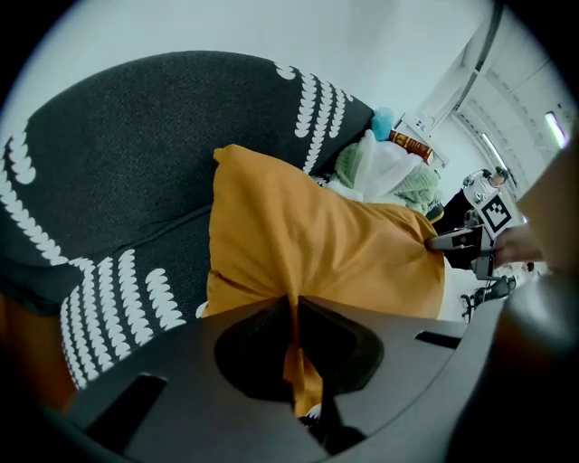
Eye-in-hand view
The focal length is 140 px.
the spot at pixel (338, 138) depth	39.0 cm
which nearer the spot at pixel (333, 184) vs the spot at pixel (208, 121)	the spot at pixel (208, 121)
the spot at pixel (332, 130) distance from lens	34.5 cm
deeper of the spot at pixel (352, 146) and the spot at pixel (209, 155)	the spot at pixel (352, 146)
